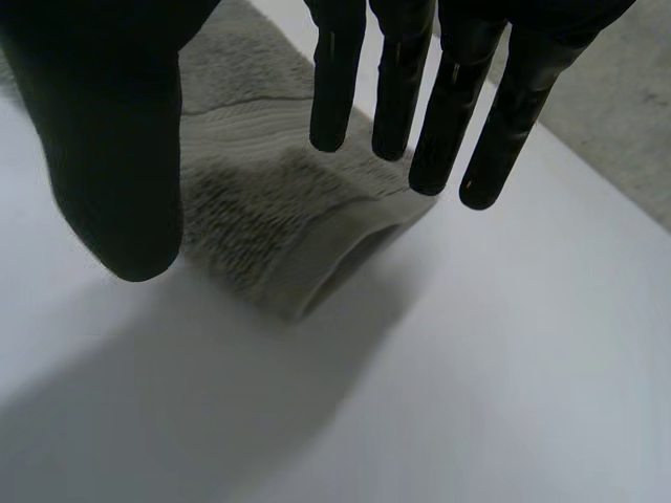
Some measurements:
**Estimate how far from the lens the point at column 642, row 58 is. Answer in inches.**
roughly 19.5 inches

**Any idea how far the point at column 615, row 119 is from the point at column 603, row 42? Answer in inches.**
roughly 3.8 inches

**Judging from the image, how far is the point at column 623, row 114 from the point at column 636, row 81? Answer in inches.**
roughly 1.6 inches

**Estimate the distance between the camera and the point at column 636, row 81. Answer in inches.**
roughly 19.9 inches

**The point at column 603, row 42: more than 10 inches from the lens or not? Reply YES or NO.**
YES

